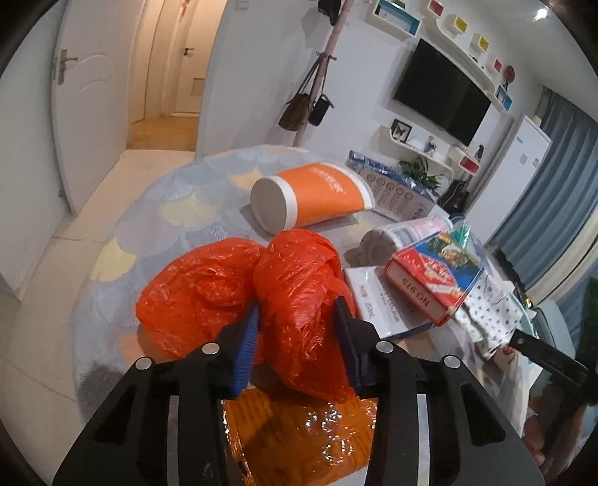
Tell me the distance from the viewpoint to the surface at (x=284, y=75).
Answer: 1.223m.
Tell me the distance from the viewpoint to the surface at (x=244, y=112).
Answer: 1.379m.
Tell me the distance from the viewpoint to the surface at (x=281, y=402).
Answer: 0.107m.
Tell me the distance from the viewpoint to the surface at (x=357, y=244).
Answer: 0.226m.
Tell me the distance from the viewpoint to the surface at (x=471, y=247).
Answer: 0.227m.
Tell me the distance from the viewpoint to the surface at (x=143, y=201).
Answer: 0.182m.
